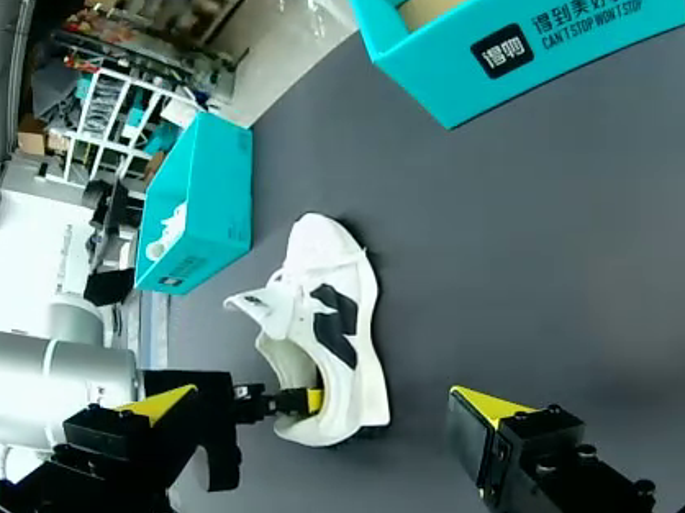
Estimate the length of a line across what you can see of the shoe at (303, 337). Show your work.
True span ≈ 13.7 cm
Edges: (262, 354), (372, 309)
Span in the image = √((372 - 262)² + (354 - 309)²) = 119 px
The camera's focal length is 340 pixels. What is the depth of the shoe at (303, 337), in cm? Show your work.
Depth = focal length × true span / span in the image = 340 × 13.7 / 119 = 39.1 cm
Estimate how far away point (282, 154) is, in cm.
62.2
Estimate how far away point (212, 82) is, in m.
2.948
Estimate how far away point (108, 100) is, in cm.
274.9
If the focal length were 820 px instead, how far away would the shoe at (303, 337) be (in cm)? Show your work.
Depth = focal length × true span / span in the image = 820 × 13.7 / 119 = 94.4 cm
